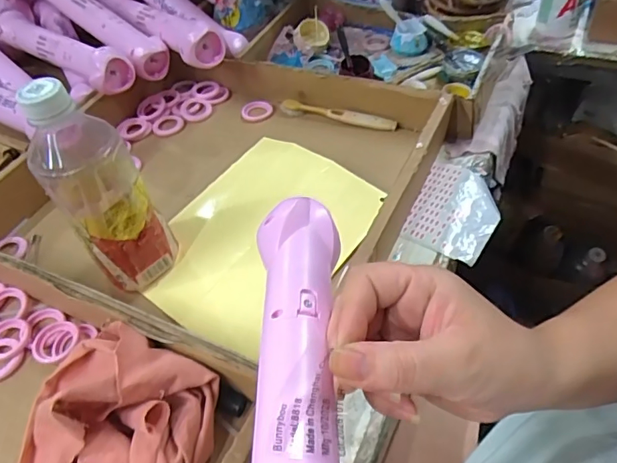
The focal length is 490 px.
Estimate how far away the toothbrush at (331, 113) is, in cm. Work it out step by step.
Edges: (279, 104), (397, 126)
True size parallel to the image plane ≈ 13.8 cm
Apparent size = √((397 - 279)² + (126 - 104)²) = 120 px
Distance = focal length · true size / apparent size = 490 · 13.8 / 120 = 56.4 cm
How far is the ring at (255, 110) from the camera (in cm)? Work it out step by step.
Edges: (240, 113), (273, 108)
True size parallel to the image plane ≈ 4.0 cm
Apparent size = √((273 - 240)² + (113 - 108)²) = 33 px
Distance = focal length · true size / apparent size = 490 · 4.0 / 33 = 59.4 cm
